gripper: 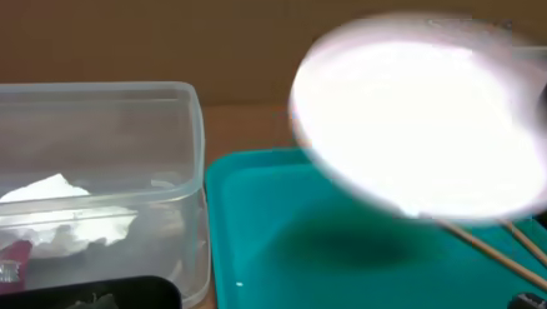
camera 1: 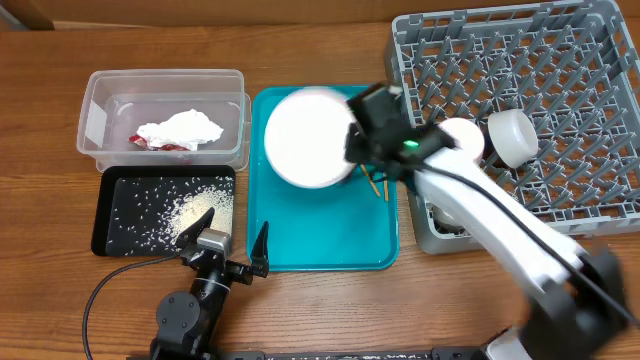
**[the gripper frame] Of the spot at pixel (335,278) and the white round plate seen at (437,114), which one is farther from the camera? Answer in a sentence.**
The spot at pixel (335,278) sits farther back.

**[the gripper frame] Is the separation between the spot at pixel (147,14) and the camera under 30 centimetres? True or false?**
false

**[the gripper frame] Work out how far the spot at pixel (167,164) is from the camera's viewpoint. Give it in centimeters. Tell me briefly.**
42.2 centimetres, roughly.

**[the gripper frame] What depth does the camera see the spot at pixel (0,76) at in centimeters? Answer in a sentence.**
Its depth is about 54.7 centimetres.

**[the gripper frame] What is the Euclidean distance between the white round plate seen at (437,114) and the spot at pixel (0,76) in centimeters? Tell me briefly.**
About 53.6 centimetres apart.

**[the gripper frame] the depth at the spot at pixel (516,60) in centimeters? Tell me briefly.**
Looks like 28.7 centimetres.

